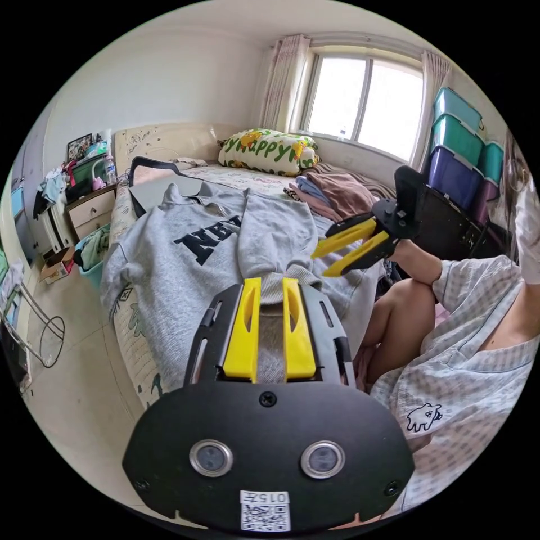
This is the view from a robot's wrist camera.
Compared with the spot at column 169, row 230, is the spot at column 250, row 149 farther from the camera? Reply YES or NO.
YES

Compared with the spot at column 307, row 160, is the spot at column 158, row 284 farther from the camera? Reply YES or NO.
NO

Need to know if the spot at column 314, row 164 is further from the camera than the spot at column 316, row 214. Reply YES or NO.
YES

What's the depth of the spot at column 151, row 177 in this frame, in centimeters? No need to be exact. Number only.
97

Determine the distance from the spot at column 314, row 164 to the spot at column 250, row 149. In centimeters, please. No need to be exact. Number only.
68

